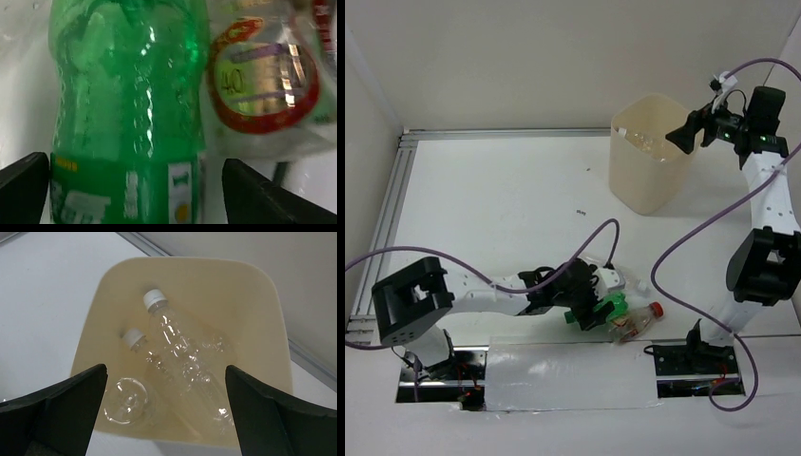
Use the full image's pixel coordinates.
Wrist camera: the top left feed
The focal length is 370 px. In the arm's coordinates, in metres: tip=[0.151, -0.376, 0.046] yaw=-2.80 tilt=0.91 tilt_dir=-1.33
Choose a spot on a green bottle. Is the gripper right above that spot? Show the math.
Green bottle: pixel (128, 177)
Spot straight below the gripper: (133, 165)
Gap right in the image ~ -0.004 m
Gap up in the image ~ -0.001 m
Image right, in the arm's axes = (cos(yaw), sin(yaw)) = (cos(-2.80), sin(-2.80)) = (-0.942, -0.335)
Image up, in the arm's axes = (-sin(yaw), cos(yaw)) = (0.335, -0.942)
Move = gap right * image right + gap up * image up = -0.004 * (-0.942, -0.335) + (-0.001) * (0.335, -0.942) = (0.003, 0.002) m
New position = tip + move = (0.151, -0.376) + (0.003, 0.002) = (0.154, -0.374) m
Distance to move = sqrt(0.003**2 + 0.002**2) = 0.004 m
Lined up (within 0.02 m)? 0.004 < 0.02, so yes
